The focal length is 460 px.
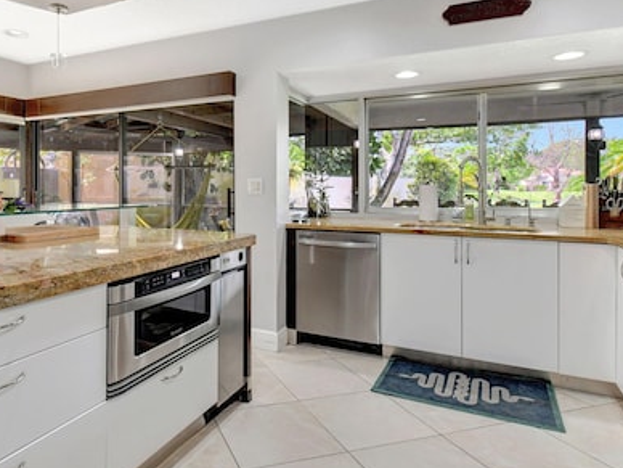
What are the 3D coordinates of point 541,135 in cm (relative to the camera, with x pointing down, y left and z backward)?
(-73, -164, -362)

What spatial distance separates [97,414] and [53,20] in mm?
2999

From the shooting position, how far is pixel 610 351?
2.97 metres

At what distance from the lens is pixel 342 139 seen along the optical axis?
13.3ft

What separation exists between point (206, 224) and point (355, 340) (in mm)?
1510

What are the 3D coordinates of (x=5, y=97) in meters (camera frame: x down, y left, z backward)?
(-1.34, 3.02, -3.99)

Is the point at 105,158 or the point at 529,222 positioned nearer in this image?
the point at 529,222

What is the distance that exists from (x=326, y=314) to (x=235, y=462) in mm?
1542

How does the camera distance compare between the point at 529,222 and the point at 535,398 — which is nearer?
the point at 535,398

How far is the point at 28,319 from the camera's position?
1232 mm

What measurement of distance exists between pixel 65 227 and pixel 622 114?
3.67 metres

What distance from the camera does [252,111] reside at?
11.1 ft

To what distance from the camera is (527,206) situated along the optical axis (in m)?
3.65

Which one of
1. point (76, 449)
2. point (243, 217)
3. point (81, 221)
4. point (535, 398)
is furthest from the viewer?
point (243, 217)

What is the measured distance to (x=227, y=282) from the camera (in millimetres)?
2331

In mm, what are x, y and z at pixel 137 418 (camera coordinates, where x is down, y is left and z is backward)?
(699, 670, -1727)

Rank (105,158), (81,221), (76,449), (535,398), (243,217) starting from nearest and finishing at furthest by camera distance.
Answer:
(76,449), (81,221), (535,398), (243,217), (105,158)

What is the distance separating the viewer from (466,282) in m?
3.19

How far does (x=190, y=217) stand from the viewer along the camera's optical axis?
3873 millimetres

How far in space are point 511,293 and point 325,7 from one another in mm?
2222

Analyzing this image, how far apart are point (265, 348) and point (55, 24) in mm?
2980

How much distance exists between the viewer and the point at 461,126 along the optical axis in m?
3.77

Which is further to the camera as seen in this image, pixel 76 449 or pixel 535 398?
pixel 535 398
